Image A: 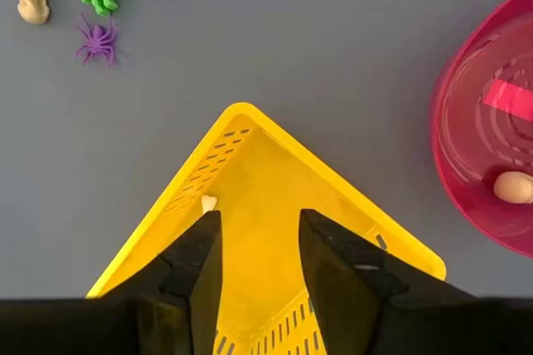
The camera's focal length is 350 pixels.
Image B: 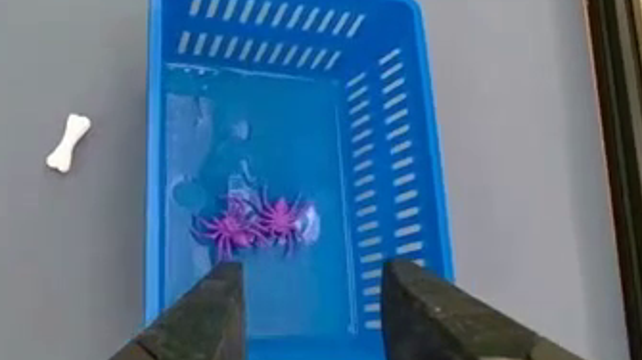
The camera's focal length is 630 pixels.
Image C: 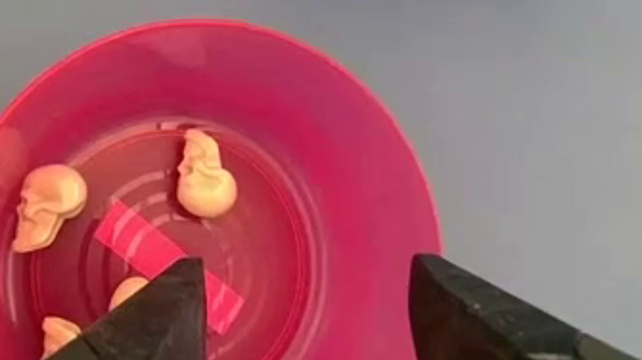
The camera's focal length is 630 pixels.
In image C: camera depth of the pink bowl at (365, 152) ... 0.167 m.
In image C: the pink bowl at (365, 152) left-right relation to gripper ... Right.
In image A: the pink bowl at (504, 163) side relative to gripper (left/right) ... Right.
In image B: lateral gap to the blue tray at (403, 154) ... 0.052 m to the right.
